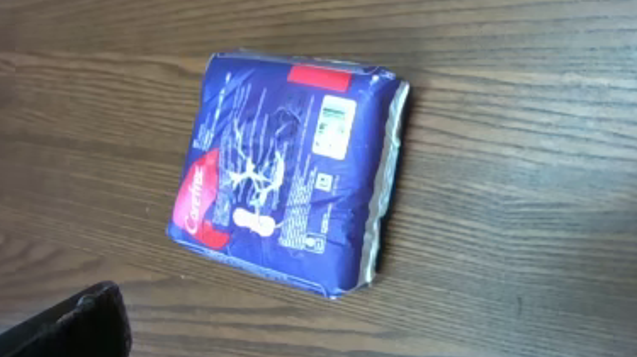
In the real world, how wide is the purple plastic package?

The purple plastic package: about 12.2 cm.

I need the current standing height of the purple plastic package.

It's 6.6 cm tall.

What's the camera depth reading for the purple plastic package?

Around 30.5 cm.

